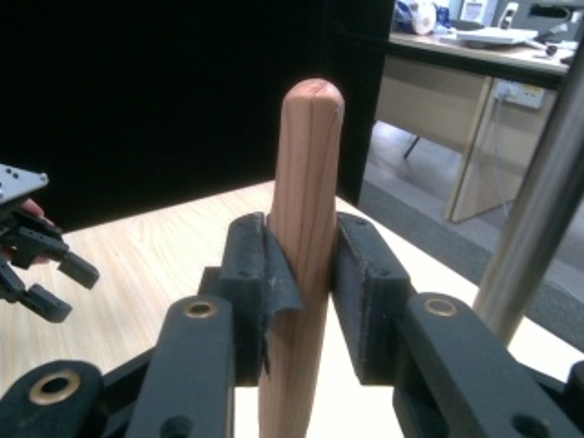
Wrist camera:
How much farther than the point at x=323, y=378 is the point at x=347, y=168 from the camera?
113.2 centimetres
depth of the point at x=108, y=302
47.5 centimetres
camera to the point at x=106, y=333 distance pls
43.6 centimetres
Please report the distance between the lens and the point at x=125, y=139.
97.1 centimetres
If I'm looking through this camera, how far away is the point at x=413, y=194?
207.7 centimetres
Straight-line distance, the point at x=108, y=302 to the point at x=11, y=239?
15.7 centimetres
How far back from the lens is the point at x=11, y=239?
34.6 centimetres
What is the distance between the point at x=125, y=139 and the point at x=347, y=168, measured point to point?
84.8 centimetres
